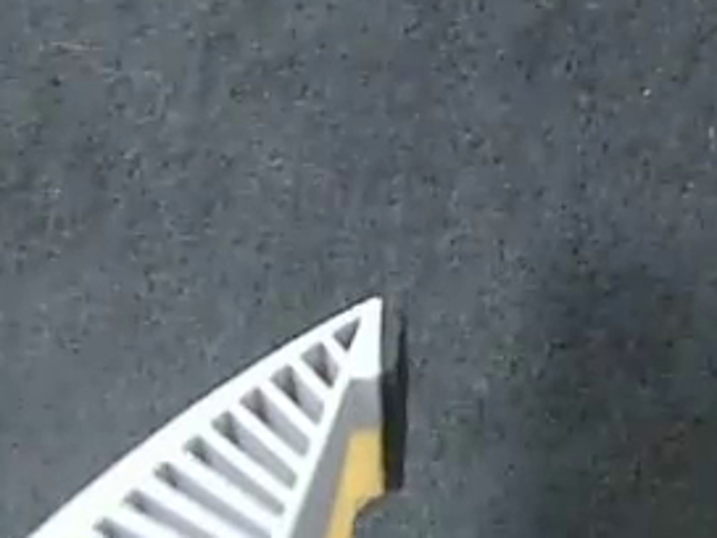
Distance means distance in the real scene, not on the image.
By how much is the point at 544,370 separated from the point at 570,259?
14mm

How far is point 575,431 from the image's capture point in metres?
0.15

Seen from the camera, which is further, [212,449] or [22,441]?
[22,441]

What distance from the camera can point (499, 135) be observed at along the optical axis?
0.15 m

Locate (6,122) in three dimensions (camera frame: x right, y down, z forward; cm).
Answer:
(-4.9, -2.1, 17.1)

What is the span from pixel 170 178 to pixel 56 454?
39 millimetres

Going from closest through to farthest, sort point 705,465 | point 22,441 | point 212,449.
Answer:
1. point 212,449
2. point 705,465
3. point 22,441

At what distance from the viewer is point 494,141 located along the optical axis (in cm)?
15.5

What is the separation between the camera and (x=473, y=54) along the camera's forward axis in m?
0.16

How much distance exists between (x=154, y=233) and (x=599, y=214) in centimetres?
6.0

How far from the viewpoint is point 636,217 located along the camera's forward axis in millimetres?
149

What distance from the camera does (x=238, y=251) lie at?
16.1cm

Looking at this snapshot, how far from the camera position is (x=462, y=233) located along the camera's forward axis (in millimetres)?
154

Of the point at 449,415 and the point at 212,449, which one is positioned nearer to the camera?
the point at 212,449

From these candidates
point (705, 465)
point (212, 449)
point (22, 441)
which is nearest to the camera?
point (212, 449)

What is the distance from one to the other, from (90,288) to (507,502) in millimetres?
62

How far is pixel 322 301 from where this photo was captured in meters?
0.16

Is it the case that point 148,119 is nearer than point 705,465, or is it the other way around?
point 705,465

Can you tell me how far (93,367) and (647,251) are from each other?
0.07 m

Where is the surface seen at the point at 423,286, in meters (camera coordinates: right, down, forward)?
(0.008, 0.002, 0.155)

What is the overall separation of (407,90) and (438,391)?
0.04m

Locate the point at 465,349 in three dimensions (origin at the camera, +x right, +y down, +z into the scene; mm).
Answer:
(14, 10, 153)

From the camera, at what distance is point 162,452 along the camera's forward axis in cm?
10.7
